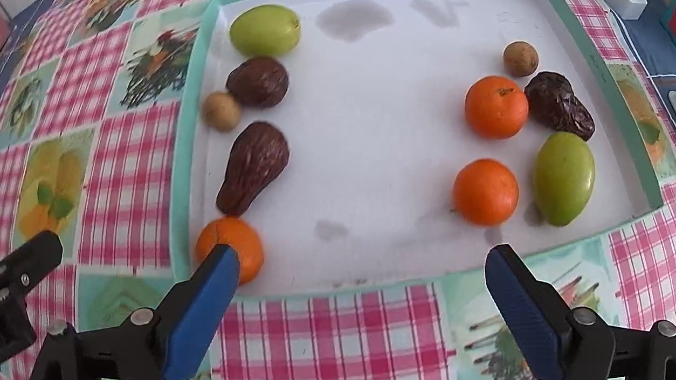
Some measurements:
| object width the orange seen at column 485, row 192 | 3 centimeters |
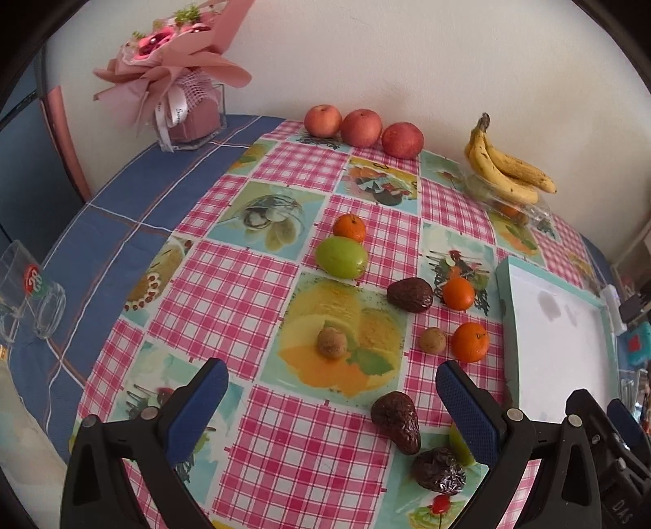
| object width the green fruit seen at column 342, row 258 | 5 centimeters |
